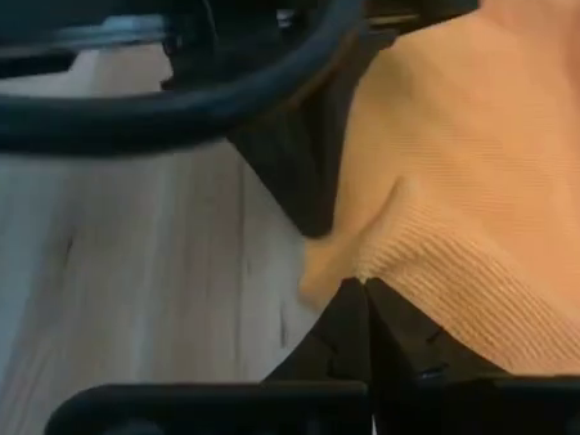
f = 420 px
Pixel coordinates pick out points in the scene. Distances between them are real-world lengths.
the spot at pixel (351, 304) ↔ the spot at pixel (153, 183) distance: 12.7 cm
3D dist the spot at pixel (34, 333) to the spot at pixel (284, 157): 10.9 cm
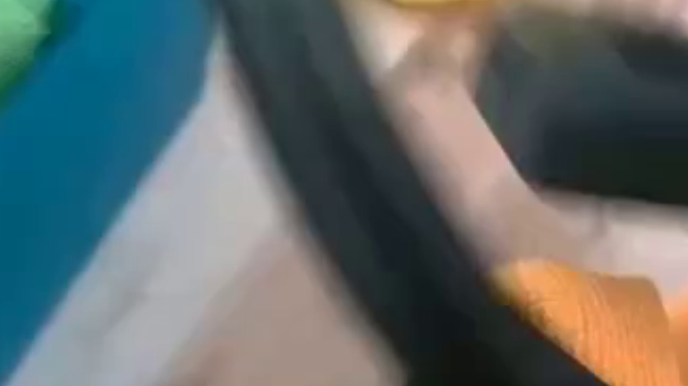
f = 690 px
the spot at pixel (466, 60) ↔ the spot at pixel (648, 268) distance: 8.6 cm
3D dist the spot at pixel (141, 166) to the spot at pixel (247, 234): 3.3 cm
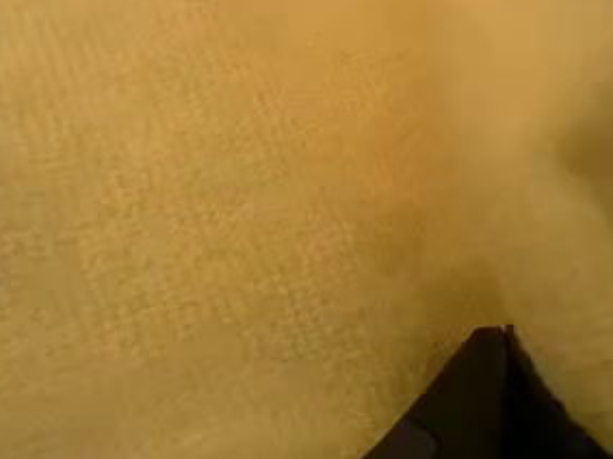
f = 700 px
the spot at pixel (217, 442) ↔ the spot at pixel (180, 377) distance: 1.0 cm
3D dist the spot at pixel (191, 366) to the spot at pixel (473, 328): 4.0 cm
